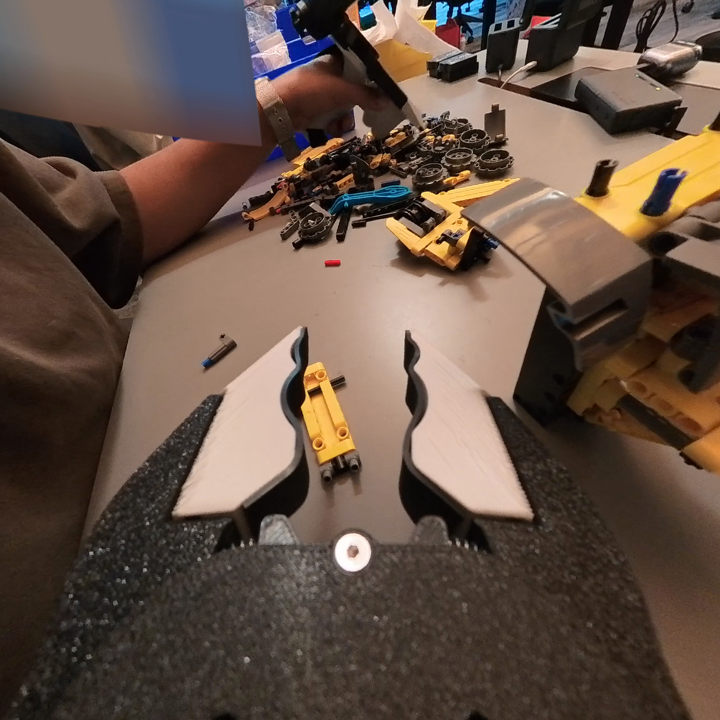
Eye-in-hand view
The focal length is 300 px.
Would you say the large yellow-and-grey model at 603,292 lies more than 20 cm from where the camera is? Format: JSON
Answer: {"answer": false}
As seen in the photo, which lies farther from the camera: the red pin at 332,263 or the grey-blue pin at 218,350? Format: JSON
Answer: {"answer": "red pin"}
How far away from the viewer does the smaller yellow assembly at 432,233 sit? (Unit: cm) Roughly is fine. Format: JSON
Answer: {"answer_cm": 27}
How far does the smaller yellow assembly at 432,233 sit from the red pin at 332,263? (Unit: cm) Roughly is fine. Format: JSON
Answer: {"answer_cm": 10}
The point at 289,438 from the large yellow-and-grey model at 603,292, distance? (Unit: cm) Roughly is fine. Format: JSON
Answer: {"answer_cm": 8}
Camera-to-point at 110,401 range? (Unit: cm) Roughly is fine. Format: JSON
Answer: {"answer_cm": 25}
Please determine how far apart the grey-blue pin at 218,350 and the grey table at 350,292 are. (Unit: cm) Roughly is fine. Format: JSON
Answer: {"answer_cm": 12}
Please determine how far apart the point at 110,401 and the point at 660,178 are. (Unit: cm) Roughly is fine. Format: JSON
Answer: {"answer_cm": 34}
